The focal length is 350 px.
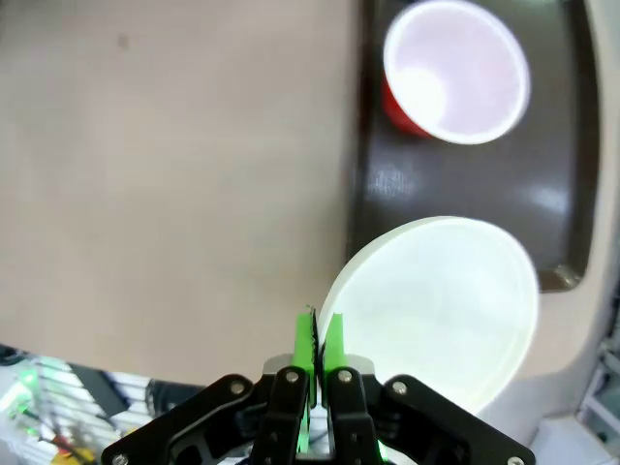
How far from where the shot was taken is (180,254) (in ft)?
1.04

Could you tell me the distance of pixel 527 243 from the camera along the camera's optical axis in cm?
32.7

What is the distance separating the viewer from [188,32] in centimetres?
27.9

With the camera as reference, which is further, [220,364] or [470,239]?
[220,364]

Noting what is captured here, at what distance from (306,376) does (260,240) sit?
0.23 metres

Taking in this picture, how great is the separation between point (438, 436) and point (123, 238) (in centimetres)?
32.5

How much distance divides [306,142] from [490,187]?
0.602 ft

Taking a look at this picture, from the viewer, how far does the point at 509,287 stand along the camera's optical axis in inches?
5.82

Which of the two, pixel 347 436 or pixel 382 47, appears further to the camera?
pixel 382 47

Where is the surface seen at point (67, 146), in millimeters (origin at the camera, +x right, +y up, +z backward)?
(-256, 97, -292)

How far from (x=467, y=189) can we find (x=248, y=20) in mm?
262

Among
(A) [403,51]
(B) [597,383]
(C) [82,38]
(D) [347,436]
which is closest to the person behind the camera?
(D) [347,436]

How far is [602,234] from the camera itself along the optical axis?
13.23 inches

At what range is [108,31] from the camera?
272mm

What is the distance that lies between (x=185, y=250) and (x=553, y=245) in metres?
0.39

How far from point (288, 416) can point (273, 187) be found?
0.25 m

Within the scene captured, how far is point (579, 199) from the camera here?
1.038 feet

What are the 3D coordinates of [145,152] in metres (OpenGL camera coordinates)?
(-0.159, 0.082, -0.299)

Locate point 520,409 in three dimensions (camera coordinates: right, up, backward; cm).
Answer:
(104.5, -85.7, -142.5)

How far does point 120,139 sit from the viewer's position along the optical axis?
295 mm

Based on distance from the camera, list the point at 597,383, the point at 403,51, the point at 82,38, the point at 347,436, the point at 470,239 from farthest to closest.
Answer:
the point at 597,383 > the point at 82,38 > the point at 403,51 > the point at 470,239 > the point at 347,436

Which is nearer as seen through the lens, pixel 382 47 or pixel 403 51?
pixel 403 51

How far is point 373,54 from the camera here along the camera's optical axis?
0.29 m
